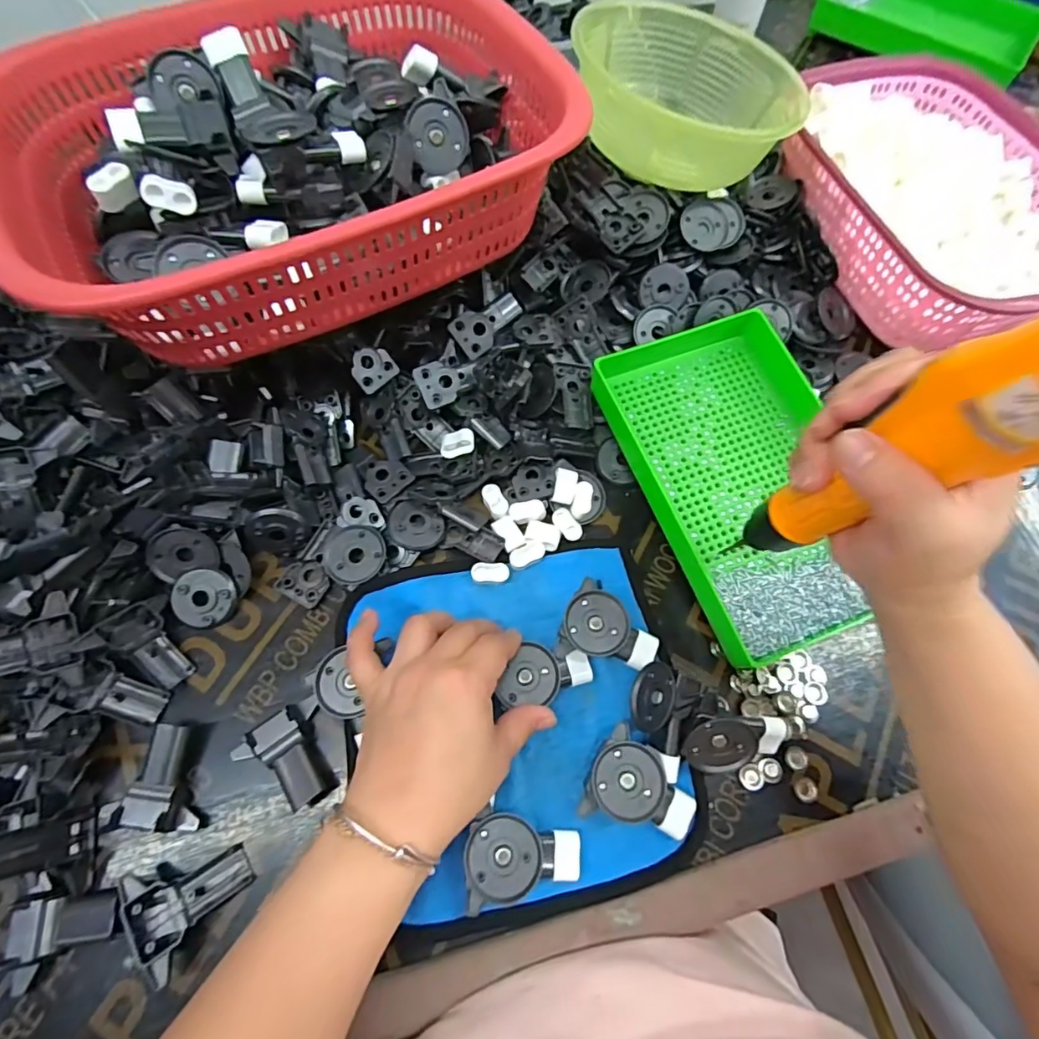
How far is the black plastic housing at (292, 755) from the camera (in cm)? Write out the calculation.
Opposite edges: (233, 761), (315, 702)
Real size ≈ 6.3 cm
Size in the image = √((315 − 233)² + (761 − 702)²) = 101 px
Focal length ≈ 530 px
Distance = focal length × real size ÷ size in the image = 530 × 6.3 ÷ 101 = 33.1 cm
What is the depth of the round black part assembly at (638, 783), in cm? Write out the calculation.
Opposite edges: (588, 777), (696, 808)
Real size ≈ 6.9 cm
Size in the image = √((696 − 588)² + (808 − 777)²) = 112 px
Distance = focal length × real size ÷ size in the image = 530 × 6.9 ÷ 112 = 32.7 cm
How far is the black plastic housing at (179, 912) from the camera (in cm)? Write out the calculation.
Opposite edges: (119, 919), (255, 877)
Real size ≈ 7.9 cm
Size in the image = √((255 − 119)² + (919 − 877)²) = 142 px
Distance = focal length × real size ÷ size in the image = 530 × 7.9 ÷ 142 = 29.5 cm
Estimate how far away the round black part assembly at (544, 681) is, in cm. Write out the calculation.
Opposite edges: (497, 686), (593, 674)
Real size ≈ 6.3 cm
Size in the image = √((593 − 497)² + (686 − 674)²) = 97 px
Distance = focal length × real size ÷ size in the image = 530 × 6.3 ÷ 97 = 34.4 cm
